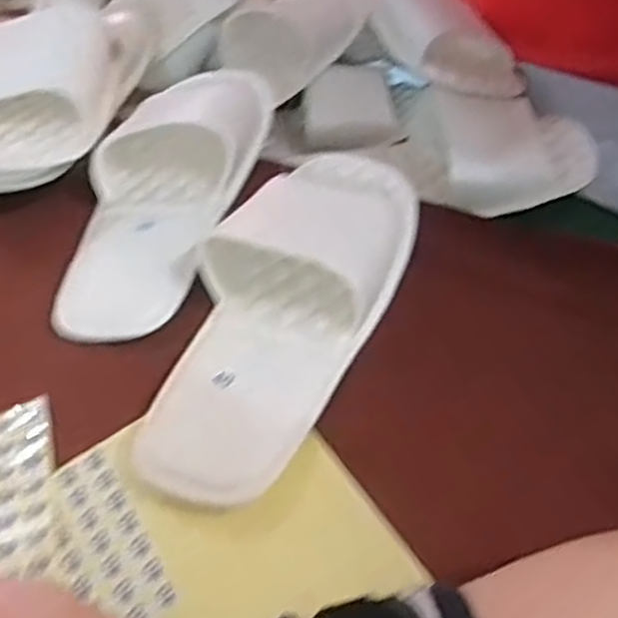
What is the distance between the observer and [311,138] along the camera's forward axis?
2.166 feet

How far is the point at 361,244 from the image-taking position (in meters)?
0.417

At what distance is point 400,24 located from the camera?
2.160ft

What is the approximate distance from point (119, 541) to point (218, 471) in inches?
2.11

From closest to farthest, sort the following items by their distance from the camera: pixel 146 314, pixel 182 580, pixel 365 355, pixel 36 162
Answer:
pixel 182 580 < pixel 365 355 < pixel 146 314 < pixel 36 162

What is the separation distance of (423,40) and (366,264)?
12.85 inches

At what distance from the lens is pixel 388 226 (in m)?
0.441

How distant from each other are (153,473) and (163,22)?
0.459m

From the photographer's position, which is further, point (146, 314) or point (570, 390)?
point (146, 314)

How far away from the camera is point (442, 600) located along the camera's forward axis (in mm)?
264

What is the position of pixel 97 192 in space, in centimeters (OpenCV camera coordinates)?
(-13.6, -7.8, 52.7)

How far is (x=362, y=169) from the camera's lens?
0.487 metres

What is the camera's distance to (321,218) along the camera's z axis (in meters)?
0.433

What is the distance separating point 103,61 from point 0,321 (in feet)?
0.659

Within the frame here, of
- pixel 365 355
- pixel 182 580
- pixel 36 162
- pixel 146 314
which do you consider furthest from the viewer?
pixel 36 162

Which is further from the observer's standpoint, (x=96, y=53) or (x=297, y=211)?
(x=96, y=53)

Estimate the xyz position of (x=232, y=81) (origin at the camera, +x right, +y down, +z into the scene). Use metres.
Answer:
(-0.055, -0.166, 0.565)

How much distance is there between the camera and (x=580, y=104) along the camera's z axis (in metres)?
0.643

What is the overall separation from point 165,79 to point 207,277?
1.082 ft

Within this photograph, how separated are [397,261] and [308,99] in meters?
0.293

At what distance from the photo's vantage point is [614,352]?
0.392 m

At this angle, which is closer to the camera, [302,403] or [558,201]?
[302,403]

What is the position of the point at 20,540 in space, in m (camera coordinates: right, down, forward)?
(-0.130, 0.105, 0.391)
